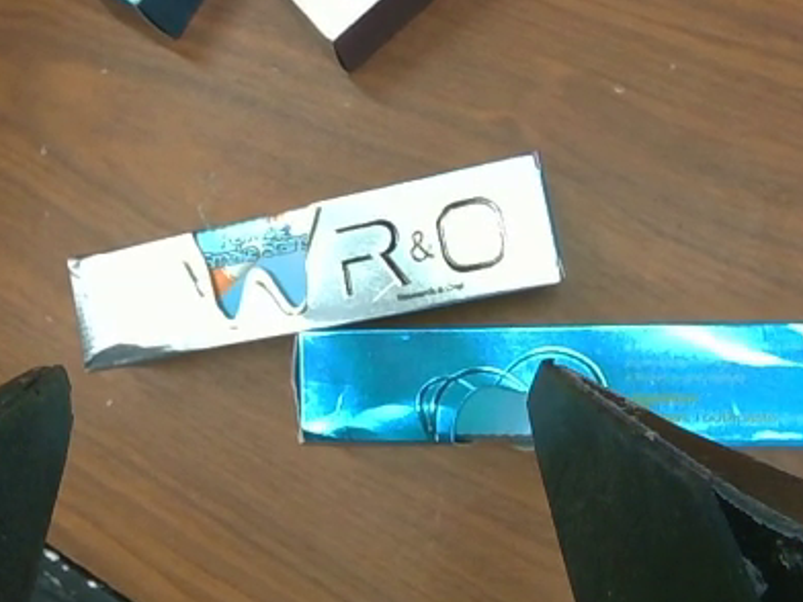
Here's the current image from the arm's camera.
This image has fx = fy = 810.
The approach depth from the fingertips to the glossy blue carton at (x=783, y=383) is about 5.3 centimetres.
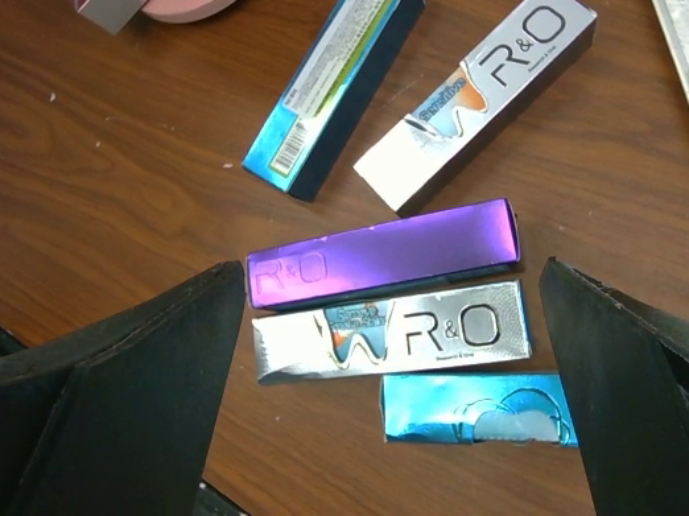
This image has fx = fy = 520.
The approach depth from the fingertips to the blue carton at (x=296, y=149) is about 19.4 centimetres.
